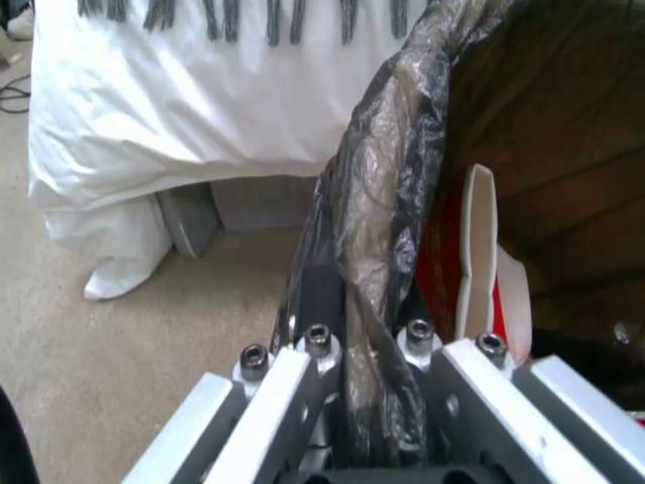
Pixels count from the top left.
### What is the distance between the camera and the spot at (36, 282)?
~70.9 centimeters.

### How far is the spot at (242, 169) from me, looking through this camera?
~53.3 centimeters.

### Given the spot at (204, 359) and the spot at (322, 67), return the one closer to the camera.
The spot at (322, 67).

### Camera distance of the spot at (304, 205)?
~72.4 centimeters.

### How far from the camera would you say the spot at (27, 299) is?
~68.6 centimeters.

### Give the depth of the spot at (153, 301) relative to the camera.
~68.1 centimeters.

